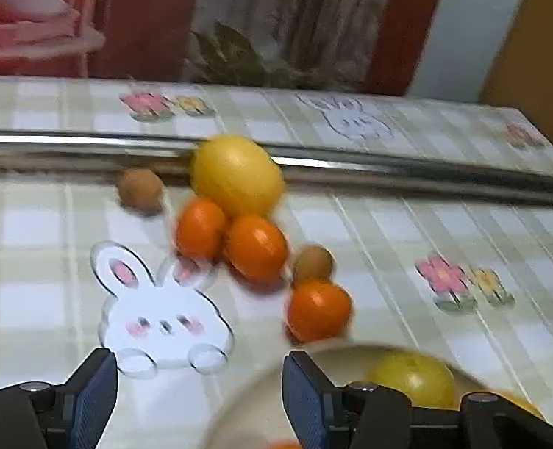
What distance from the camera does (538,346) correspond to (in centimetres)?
33.9

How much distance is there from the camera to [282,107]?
1.638ft

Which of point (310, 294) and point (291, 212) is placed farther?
point (291, 212)

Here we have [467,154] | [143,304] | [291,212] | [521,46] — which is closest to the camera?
[143,304]

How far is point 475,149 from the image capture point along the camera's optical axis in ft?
1.783

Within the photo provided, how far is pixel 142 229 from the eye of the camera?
0.323m

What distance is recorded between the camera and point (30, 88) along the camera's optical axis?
417 millimetres

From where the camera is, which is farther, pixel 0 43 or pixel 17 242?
pixel 0 43

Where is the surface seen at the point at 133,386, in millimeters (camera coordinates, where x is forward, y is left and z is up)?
(241, 65, -75)

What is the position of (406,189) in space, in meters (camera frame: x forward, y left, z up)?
(0.438, -0.105, 0.028)

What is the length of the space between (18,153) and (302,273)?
7.52 inches

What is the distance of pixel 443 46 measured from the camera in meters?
1.105

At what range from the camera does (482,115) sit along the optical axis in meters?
0.630

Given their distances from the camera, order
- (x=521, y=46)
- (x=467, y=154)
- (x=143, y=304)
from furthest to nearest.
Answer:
1. (x=521, y=46)
2. (x=467, y=154)
3. (x=143, y=304)

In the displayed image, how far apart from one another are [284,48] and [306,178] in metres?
0.383

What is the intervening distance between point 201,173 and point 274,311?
93 millimetres

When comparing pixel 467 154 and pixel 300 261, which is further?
pixel 467 154

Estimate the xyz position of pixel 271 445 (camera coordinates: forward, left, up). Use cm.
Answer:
(23.3, 0.0, -9.8)

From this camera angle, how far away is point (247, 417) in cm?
22.9

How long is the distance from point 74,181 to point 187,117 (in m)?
0.129

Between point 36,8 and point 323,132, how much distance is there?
35.3cm

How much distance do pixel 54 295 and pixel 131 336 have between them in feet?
0.153

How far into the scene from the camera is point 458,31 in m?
1.092
